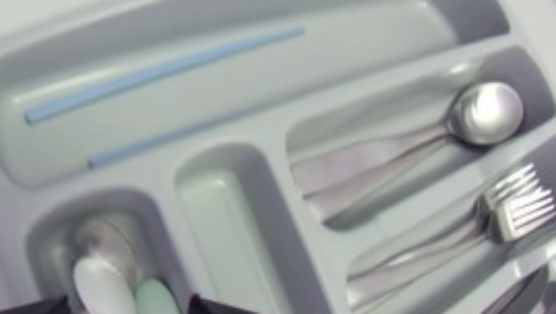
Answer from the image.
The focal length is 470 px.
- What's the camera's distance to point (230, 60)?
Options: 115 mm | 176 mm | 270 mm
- 270 mm
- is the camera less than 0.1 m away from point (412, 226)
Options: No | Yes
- No
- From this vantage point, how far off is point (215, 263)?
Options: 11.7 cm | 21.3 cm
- 21.3 cm
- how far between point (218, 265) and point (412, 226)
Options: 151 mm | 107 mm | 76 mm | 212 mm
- 107 mm
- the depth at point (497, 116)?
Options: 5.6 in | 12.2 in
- 12.2 in
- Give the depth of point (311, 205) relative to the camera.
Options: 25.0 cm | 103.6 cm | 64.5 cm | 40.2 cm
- 25.0 cm
